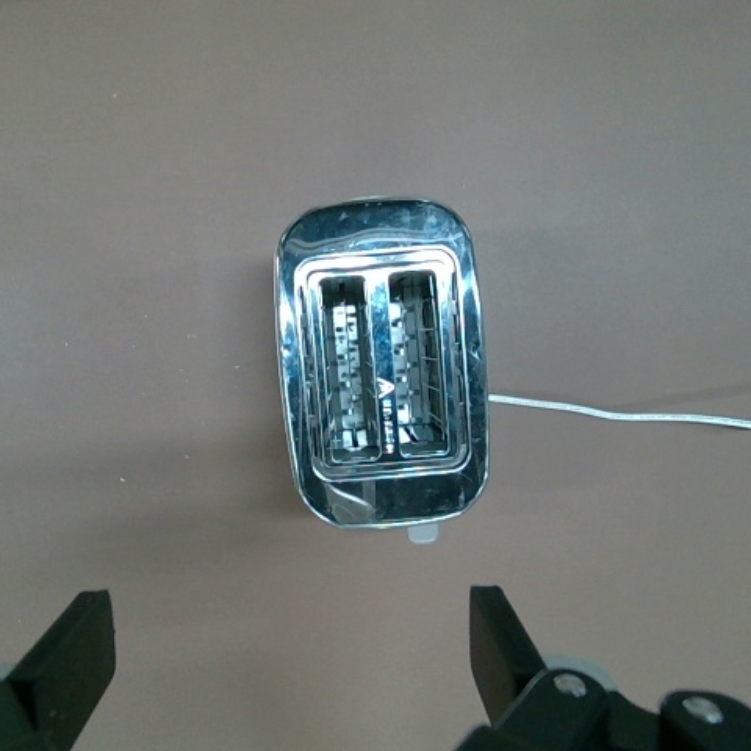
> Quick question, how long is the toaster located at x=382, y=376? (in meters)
Somewhere around 0.246 meters.
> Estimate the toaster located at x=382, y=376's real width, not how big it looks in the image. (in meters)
0.153 meters or so.
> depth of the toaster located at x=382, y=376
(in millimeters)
457 millimeters.
